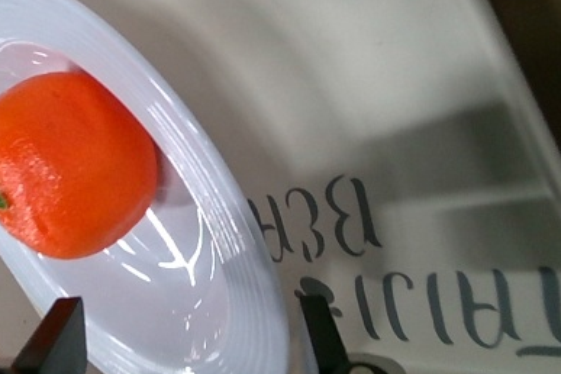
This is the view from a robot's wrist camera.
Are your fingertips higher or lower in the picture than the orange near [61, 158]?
Lower.

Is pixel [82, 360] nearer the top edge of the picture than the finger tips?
No.

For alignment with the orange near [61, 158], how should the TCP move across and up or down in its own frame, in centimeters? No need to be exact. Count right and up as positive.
-5, 4

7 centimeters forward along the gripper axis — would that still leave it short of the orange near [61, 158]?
No.

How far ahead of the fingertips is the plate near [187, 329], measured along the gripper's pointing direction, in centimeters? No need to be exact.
10

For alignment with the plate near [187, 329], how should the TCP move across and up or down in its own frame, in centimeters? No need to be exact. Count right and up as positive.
-1, -5

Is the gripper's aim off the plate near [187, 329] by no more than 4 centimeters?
No.

